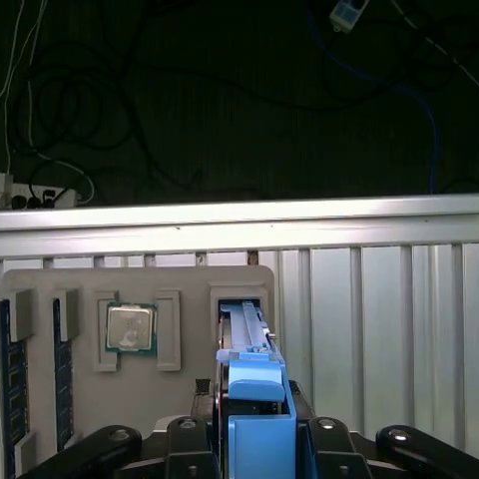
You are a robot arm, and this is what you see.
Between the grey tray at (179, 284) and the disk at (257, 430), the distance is nineteen centimetres.
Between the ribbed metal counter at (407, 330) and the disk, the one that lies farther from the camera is the ribbed metal counter.
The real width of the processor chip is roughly three centimetres.
